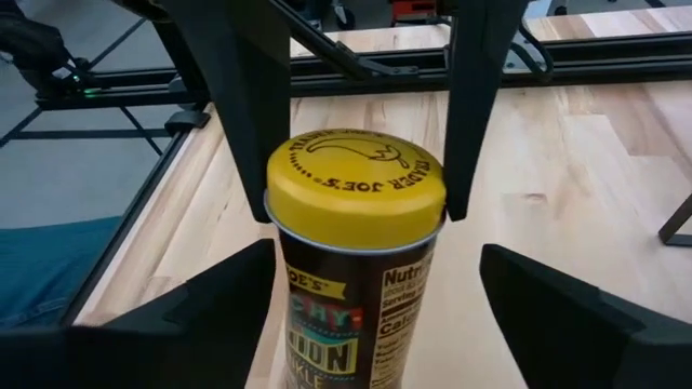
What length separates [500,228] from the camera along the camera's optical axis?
1.001ft

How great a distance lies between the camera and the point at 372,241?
0.256 ft

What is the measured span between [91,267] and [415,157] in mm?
368

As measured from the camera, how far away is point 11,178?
173.1cm

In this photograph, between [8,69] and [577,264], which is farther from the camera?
[8,69]

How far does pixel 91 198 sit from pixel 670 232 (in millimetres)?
1904

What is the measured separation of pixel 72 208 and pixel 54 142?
65.0cm

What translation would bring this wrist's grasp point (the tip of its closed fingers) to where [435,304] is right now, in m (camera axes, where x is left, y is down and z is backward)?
(-0.057, 0.063, -0.160)

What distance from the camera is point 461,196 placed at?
8.7cm

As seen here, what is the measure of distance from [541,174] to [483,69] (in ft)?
0.995

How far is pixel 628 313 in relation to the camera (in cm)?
6.4

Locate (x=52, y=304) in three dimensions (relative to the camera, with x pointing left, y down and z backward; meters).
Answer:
(0.413, 0.148, -0.484)

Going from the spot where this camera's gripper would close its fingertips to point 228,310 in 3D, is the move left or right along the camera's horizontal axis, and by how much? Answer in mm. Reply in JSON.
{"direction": "left", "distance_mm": 35}

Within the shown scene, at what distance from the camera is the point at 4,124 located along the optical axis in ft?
6.860

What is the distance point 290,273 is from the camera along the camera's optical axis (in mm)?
94

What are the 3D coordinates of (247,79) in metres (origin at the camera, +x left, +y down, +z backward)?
(0.027, -0.031, -0.092)

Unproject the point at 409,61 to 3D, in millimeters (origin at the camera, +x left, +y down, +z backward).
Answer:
(-84, -187, -475)

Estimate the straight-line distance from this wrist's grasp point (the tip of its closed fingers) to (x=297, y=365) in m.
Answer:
0.044

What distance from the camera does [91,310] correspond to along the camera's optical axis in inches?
11.99

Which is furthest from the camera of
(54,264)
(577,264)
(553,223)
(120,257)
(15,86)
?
(15,86)

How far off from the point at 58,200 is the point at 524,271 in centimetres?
202.1

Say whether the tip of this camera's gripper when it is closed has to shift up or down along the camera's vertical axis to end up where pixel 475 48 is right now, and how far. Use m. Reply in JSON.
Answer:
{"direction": "up", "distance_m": 0.052}

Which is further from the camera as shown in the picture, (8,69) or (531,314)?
(8,69)

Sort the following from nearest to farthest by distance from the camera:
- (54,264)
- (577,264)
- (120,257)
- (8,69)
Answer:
(577,264), (120,257), (54,264), (8,69)

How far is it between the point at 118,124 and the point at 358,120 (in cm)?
201.2

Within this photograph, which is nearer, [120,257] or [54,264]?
[120,257]

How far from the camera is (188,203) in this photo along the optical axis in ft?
1.230
